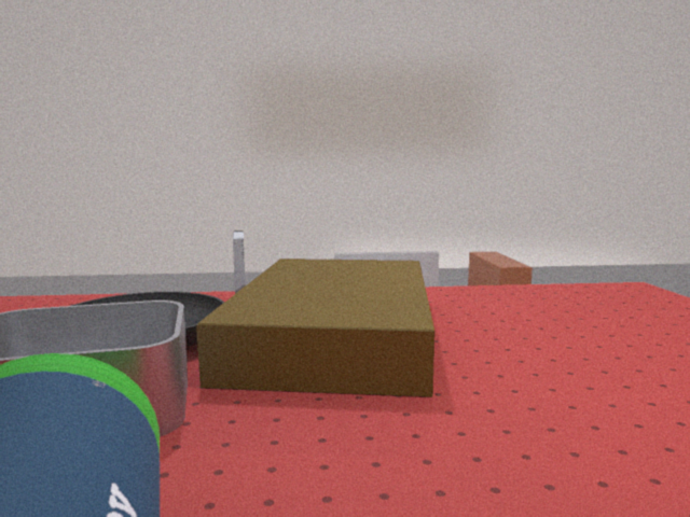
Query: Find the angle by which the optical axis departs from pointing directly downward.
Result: around 80 degrees
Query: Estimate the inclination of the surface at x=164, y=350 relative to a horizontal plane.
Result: around 90 degrees
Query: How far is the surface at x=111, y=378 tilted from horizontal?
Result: around 40 degrees
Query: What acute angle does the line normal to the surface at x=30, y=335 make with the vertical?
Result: around 90 degrees
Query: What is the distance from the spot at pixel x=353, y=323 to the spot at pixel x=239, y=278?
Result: around 0.167 metres
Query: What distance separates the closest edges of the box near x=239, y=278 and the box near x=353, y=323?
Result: around 0.015 metres
